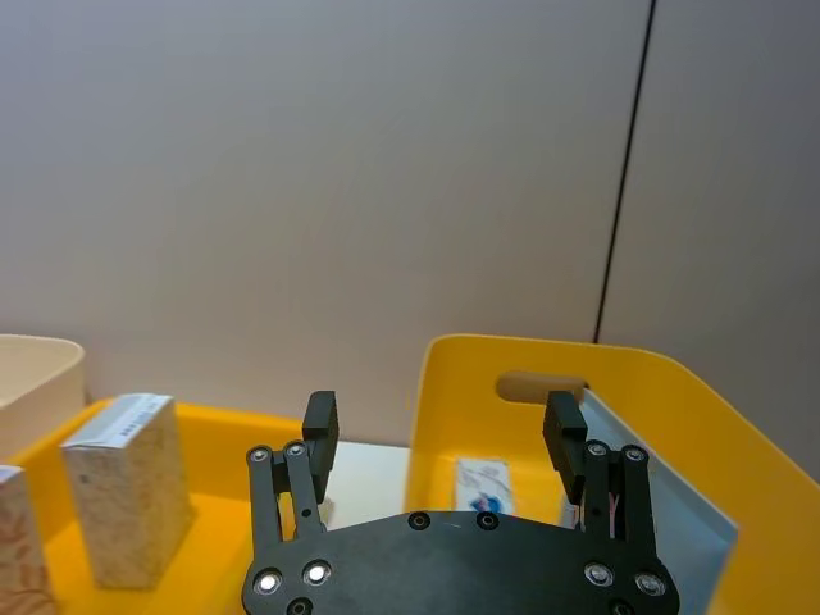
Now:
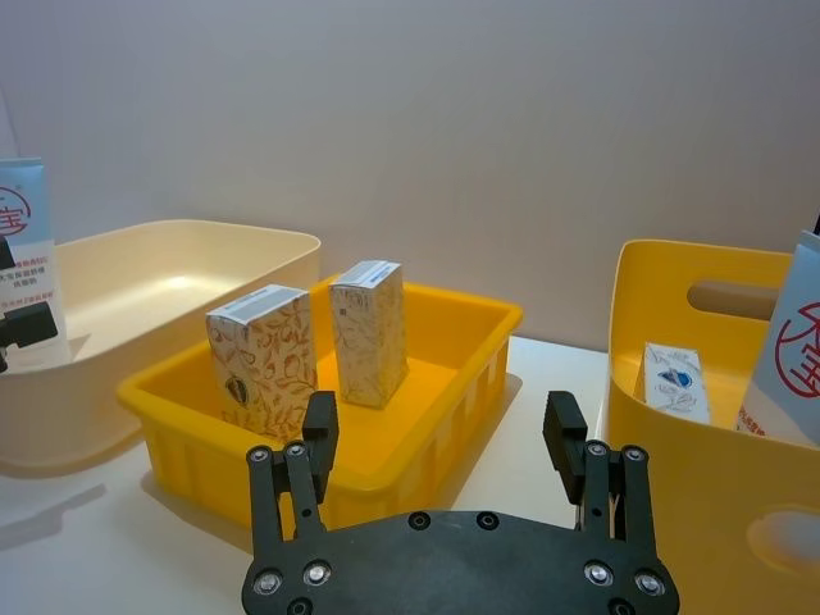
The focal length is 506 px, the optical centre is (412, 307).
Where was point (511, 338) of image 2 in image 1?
hidden
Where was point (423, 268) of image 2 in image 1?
[218, 373]
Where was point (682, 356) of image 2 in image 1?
[492, 472]
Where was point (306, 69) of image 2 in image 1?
[49, 144]
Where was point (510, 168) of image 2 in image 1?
[307, 263]
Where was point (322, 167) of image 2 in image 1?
[80, 260]
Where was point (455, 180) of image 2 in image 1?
[246, 275]
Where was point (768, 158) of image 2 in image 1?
[552, 255]
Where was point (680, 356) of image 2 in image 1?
[490, 473]
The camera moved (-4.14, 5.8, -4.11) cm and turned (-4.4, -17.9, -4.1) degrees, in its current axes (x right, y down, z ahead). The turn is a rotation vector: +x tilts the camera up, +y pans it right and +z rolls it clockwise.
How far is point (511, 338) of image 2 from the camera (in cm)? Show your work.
Same point in image 1: hidden, so can't triangulate
Depth: about 52.0 cm
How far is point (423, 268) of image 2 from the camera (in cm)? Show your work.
Same point in image 1: (218, 373)
Lens distortion: small
With the camera's turn undone = (218, 373) rotated by (4.4, 17.9, 4.1) degrees = (383, 323)
Disparity in y = 323 - 268 = 55 px
Pixels from centre = 323 - 307 = 16 px
Depth = (focal length * move down - pixels from centre * move ahead) / disparity = (506 * 5.8 - 16 * (-4.11)) / 55 = (2934.8 - (-65.76)) / 55 = 3000.56 / 55 = 54.6 cm
